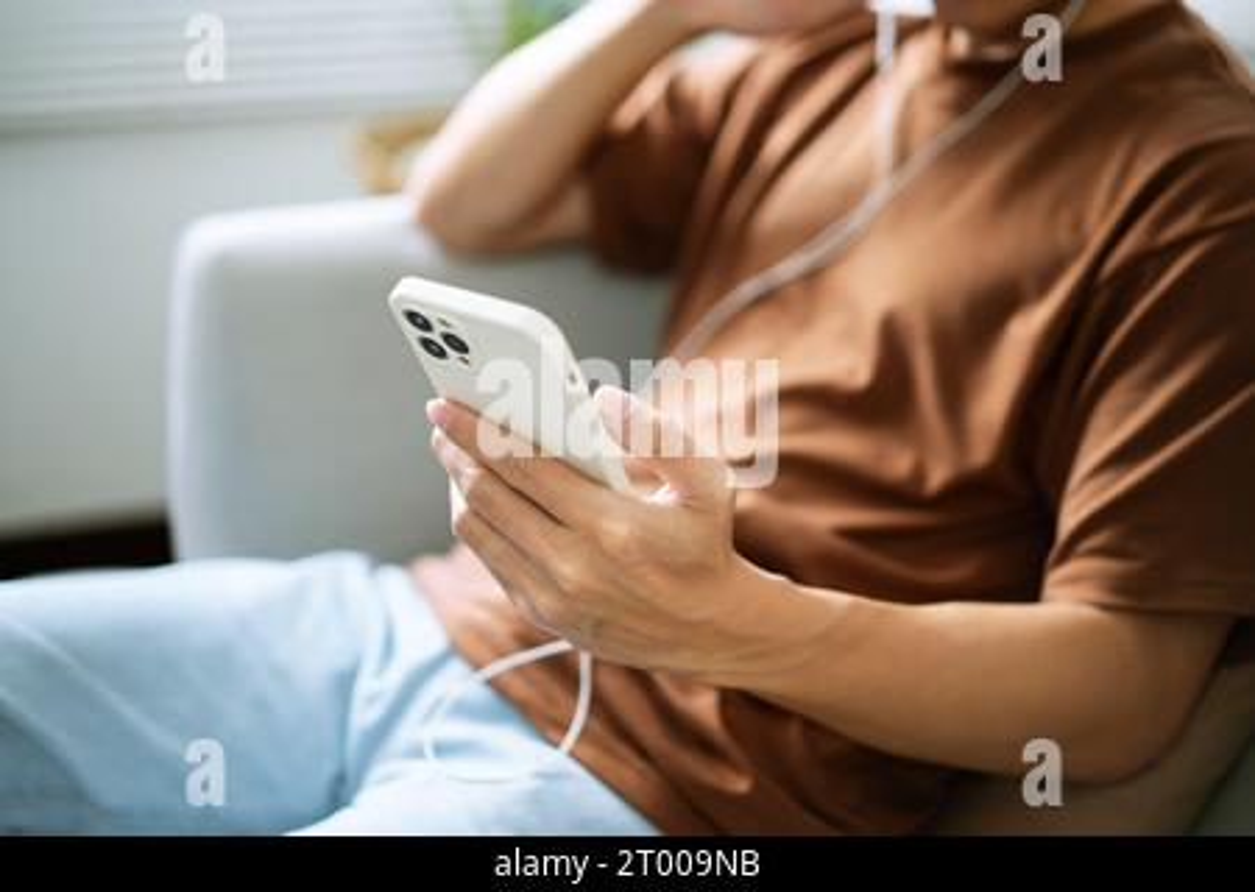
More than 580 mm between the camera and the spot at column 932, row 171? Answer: Yes.
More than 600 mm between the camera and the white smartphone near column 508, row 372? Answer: Yes.
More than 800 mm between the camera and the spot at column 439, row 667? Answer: Yes.
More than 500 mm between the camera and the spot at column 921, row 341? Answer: Yes.
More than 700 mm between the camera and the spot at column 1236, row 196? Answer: Yes.
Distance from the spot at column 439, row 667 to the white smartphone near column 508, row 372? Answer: Around 28.5 cm.
